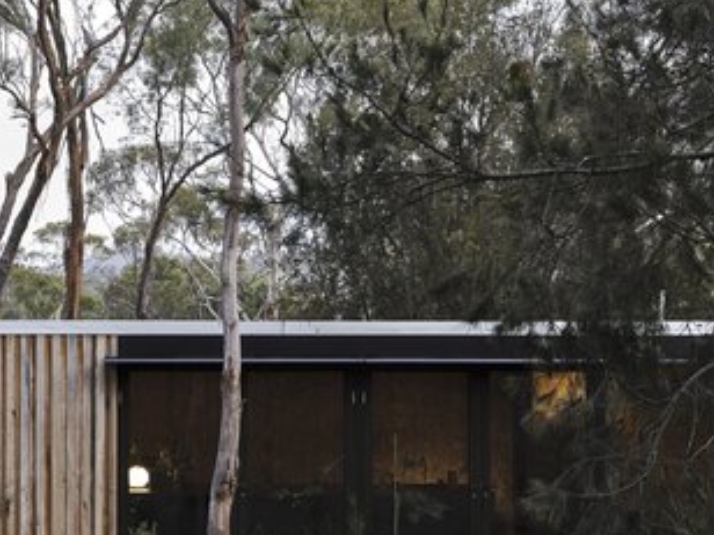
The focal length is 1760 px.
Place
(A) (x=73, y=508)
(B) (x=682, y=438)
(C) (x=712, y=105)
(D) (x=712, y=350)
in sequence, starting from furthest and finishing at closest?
(A) (x=73, y=508) → (B) (x=682, y=438) → (D) (x=712, y=350) → (C) (x=712, y=105)

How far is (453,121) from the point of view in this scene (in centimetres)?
565

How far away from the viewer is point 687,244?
5.75m

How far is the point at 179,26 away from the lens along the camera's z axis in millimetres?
24416

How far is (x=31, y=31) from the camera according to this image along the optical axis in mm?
24203

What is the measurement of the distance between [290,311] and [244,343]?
1327cm

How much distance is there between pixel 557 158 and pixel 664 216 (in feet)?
1.33

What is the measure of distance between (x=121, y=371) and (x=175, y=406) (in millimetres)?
482

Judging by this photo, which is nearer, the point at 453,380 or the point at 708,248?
the point at 708,248

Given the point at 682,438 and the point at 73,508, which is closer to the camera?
the point at 682,438

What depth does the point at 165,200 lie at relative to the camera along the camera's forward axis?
26583 mm

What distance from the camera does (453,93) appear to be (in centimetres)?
607

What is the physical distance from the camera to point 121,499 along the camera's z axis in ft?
42.9

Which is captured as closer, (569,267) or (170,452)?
(569,267)

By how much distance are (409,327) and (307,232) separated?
705 cm

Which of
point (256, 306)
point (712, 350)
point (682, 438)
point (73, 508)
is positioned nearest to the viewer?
point (712, 350)

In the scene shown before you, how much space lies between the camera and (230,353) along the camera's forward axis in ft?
35.6

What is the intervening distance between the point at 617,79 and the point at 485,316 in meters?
1.09

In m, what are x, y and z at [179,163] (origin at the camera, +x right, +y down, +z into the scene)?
(-2.77, -1.63, 27.57)

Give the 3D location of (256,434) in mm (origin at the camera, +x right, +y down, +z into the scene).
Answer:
(-765, 1266, 13320)

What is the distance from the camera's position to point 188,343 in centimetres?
1305

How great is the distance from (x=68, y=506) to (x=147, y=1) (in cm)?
1261

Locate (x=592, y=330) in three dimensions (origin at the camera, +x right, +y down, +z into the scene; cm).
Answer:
(87, 23, 649)
